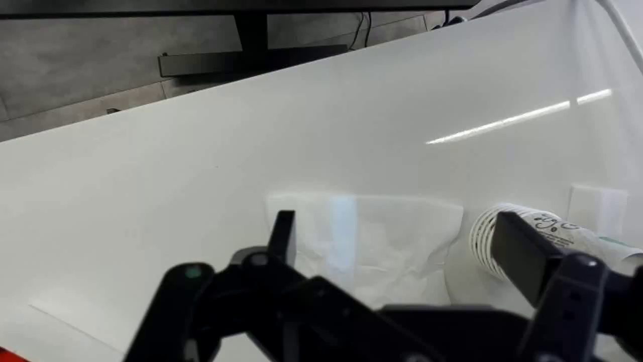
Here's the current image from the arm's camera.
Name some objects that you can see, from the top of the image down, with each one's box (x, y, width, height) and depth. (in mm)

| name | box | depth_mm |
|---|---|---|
| black metal stand | [158, 13, 190, 66] | 1141 |
| stacked white paper cup | [469, 204, 174, 76] | 287 |

